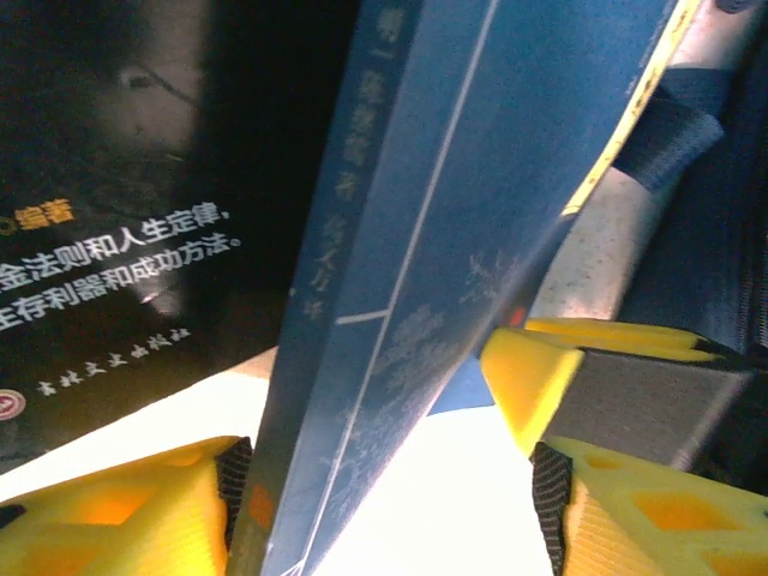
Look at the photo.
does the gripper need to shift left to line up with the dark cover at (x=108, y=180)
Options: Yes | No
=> Yes
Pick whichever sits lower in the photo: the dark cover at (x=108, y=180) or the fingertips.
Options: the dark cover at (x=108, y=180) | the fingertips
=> the fingertips
